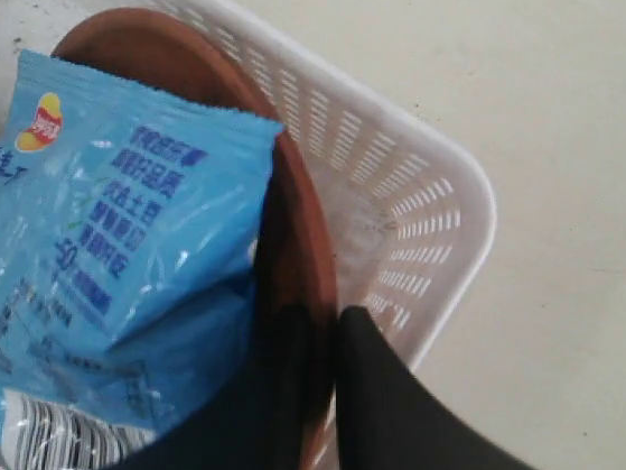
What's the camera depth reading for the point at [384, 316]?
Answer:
0.214 m
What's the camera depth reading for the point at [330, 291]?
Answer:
0.116 m
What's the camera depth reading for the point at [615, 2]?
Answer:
0.214 m
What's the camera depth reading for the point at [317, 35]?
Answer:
0.218 m
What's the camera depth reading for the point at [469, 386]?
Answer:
0.209 m
